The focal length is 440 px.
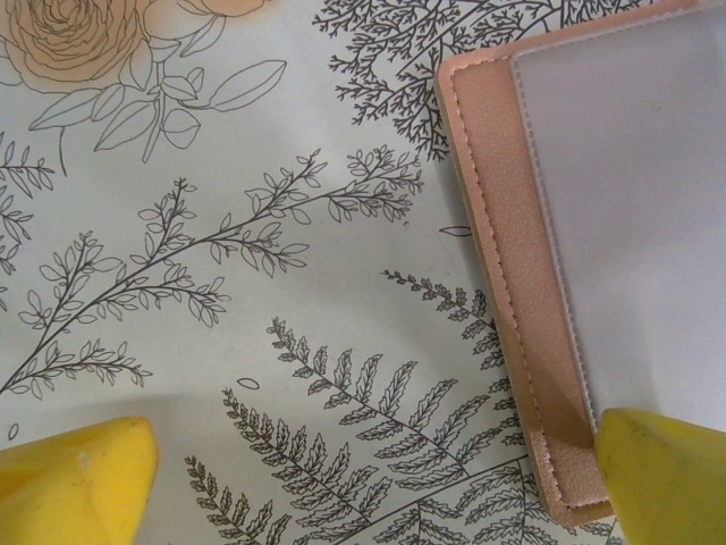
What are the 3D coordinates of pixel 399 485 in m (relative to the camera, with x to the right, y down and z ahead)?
(0.008, 0.048, 0.100)

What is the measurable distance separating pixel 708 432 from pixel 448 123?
0.078m

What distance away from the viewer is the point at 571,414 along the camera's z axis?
3.82 inches

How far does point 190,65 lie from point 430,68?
0.058 metres

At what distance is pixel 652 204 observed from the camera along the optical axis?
0.099 metres

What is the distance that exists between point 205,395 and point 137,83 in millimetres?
77

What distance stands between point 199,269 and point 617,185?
9.8cm

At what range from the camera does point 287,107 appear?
0.104 metres

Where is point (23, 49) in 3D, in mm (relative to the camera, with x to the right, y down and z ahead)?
(-85, -55, 108)

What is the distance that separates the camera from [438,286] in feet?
0.333

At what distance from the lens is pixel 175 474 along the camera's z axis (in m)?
0.103

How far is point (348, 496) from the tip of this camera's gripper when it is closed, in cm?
1.9

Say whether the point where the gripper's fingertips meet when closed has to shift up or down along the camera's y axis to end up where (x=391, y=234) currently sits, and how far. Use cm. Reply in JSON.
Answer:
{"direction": "up", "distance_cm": 4.3}

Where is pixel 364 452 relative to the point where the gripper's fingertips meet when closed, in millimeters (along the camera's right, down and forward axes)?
(-2, 7, 7)

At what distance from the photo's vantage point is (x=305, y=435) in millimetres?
102

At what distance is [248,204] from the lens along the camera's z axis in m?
0.104

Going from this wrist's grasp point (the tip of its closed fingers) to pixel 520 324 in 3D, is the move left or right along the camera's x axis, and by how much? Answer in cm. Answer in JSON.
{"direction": "right", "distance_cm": 3.2}

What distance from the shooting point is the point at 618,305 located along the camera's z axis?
0.098m

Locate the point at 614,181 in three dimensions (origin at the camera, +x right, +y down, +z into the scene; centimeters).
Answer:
(5.6, -2.1, 9.9)

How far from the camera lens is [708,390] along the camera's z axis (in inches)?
3.81

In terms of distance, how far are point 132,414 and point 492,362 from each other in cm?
8.5
